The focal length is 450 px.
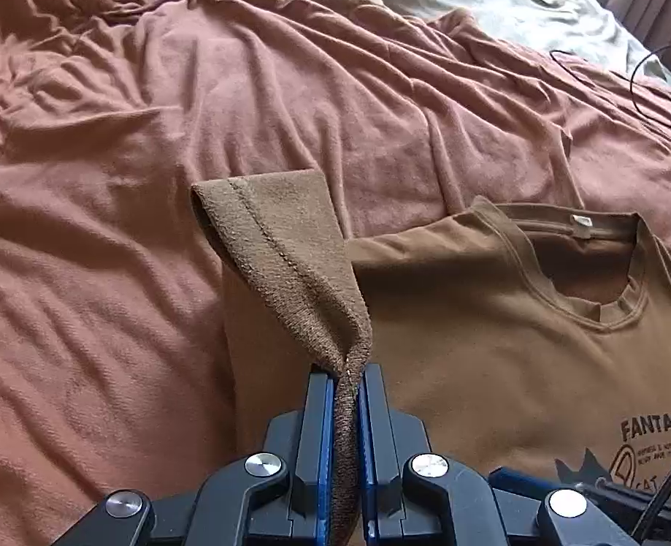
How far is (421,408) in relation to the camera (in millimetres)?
244

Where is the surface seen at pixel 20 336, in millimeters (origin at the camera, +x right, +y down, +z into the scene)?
(-191, 40, 224)

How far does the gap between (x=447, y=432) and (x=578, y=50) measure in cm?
74.8

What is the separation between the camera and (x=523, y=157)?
36.8 cm

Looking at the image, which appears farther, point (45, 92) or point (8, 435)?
point (45, 92)

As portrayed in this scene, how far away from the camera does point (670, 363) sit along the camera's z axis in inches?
11.65

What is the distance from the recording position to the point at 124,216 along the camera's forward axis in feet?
0.925

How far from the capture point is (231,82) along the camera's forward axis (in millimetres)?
366

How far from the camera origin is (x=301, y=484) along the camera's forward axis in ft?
0.243

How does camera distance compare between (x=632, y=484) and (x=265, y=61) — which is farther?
(x=265, y=61)

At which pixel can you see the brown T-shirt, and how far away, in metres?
(520, 338), 0.286 metres

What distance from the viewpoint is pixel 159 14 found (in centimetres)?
42.0

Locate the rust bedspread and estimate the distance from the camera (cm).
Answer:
(9, 118), 29.8 cm

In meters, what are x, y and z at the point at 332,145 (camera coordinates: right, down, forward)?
(-0.002, -0.100, 0.342)

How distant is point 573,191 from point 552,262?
0.273 feet

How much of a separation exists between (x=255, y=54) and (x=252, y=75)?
0.036 m

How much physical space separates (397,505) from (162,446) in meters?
0.176

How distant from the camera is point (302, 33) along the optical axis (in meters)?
0.440

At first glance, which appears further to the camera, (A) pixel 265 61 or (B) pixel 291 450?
(A) pixel 265 61
